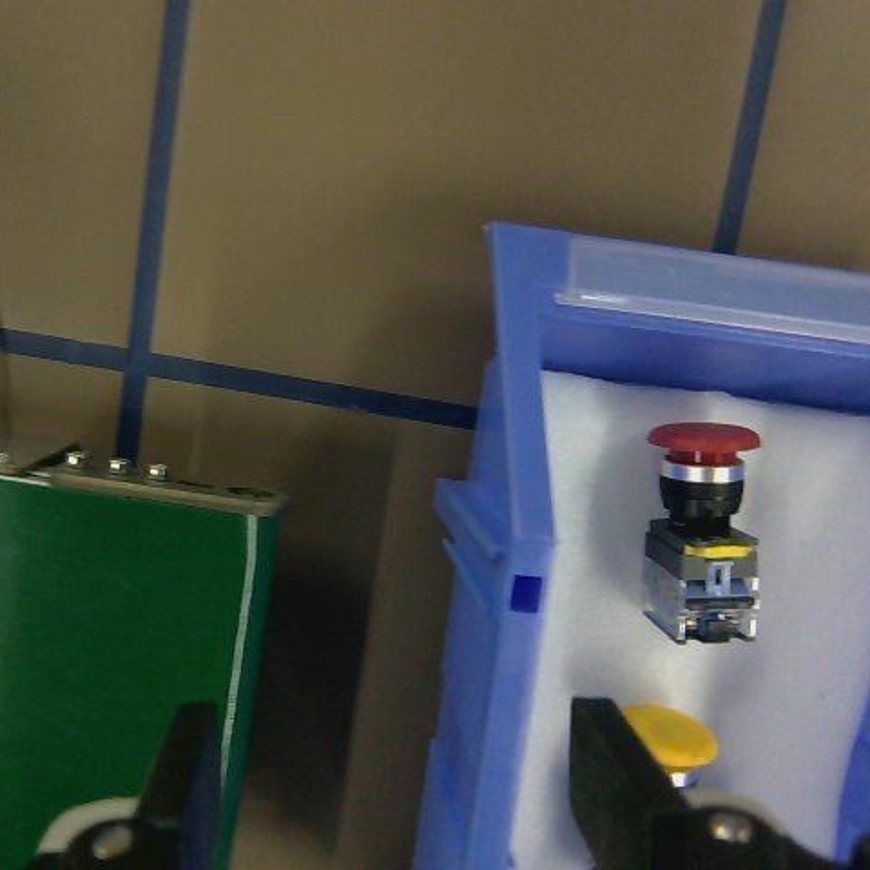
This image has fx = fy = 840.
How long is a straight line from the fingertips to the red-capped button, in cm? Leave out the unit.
20.5
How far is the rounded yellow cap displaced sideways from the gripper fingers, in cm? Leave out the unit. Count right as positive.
+12.4
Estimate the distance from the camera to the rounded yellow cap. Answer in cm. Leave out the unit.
32.7
